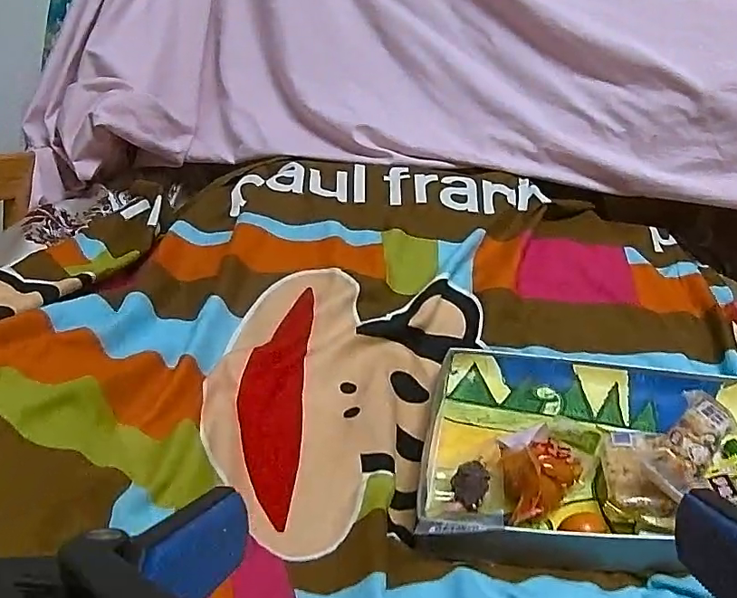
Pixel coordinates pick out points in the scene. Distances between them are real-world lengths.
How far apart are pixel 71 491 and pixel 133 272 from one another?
350mm

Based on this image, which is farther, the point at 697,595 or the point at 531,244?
the point at 531,244

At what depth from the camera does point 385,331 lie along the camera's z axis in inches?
23.68

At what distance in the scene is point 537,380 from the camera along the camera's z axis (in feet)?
1.973

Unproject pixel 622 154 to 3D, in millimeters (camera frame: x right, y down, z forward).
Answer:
(316, -186, 790)

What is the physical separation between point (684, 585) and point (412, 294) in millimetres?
381

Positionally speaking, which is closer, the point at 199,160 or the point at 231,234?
the point at 231,234

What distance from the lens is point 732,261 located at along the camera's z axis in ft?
3.151

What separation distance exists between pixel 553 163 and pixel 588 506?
0.489 metres

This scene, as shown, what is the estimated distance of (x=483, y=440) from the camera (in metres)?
0.532

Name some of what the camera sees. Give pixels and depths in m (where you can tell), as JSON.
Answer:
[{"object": "colourful blanket", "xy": [94, 411], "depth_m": 0.414}, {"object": "orange packet", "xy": [544, 467], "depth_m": 0.449}, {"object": "clear biscuit packet", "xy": [640, 483]}, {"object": "shallow printed box", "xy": [552, 539], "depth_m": 0.382}]

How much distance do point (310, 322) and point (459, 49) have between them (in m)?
0.472

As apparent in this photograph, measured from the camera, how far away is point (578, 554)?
15.05 inches

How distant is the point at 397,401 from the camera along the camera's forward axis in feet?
1.809

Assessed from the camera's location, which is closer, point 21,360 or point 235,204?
point 21,360

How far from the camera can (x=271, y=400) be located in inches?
20.28

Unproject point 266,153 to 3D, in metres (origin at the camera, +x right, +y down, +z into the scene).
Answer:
(-0.137, -0.192, 0.869)

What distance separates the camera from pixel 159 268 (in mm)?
628
